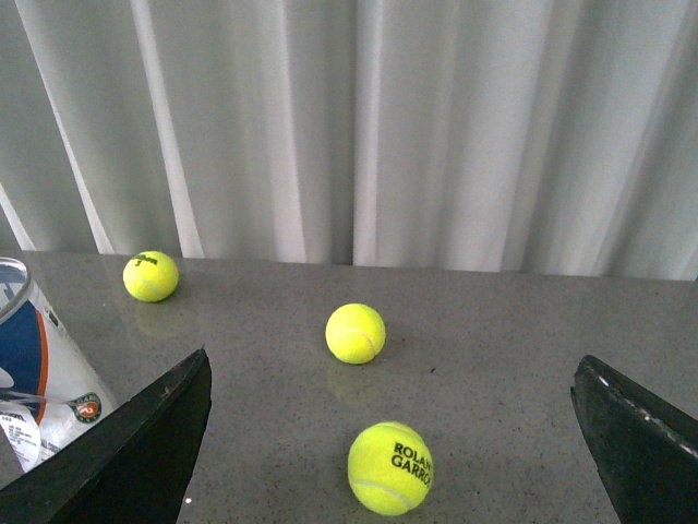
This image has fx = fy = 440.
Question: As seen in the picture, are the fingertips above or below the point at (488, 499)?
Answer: above

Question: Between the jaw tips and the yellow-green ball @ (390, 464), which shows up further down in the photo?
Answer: the yellow-green ball @ (390, 464)

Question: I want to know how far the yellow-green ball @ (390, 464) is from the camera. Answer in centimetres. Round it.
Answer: roughly 32 centimeters

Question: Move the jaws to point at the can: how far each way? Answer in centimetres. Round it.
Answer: 19 centimeters left, then 13 centimeters down

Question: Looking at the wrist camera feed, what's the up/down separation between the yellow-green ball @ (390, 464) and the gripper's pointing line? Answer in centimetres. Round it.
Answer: 22 centimeters down

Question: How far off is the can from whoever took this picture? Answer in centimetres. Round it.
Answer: roughly 26 centimeters

